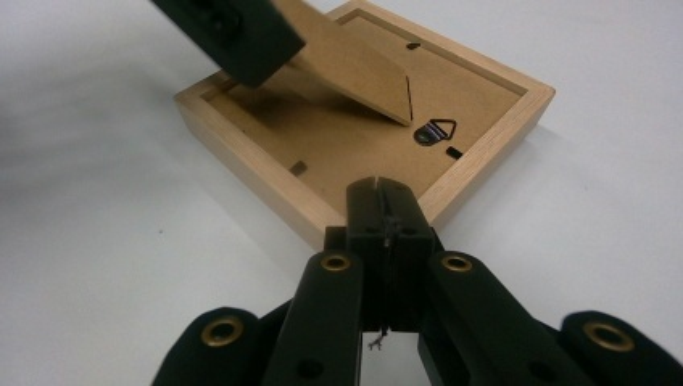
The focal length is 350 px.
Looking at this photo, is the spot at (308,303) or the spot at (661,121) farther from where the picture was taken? The spot at (661,121)
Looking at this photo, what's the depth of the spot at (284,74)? 17cm
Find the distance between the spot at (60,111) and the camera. 19cm
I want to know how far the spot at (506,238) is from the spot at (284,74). 12cm
